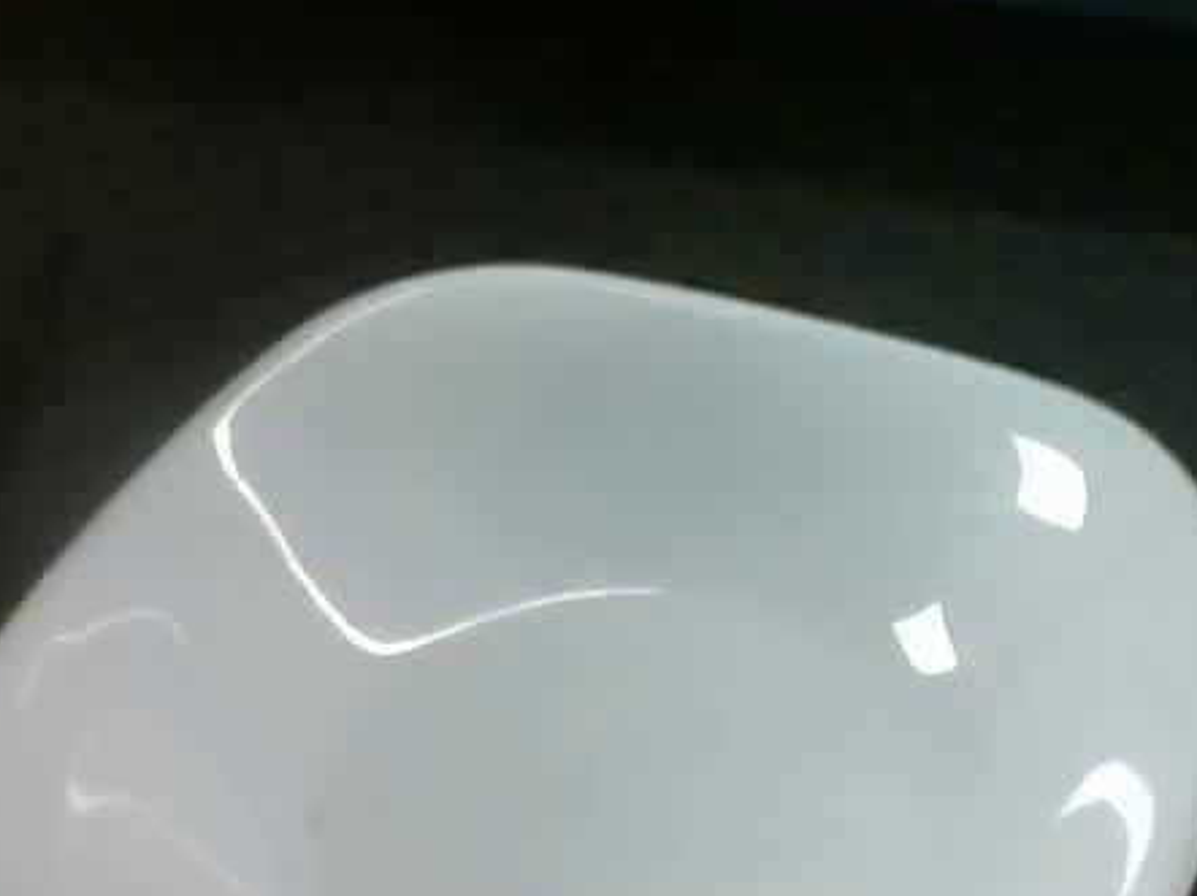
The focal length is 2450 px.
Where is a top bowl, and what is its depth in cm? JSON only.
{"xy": [591, 729], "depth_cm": 29.8}
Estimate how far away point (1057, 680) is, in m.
0.291
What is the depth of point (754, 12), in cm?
42.8
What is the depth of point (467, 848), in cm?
28.3
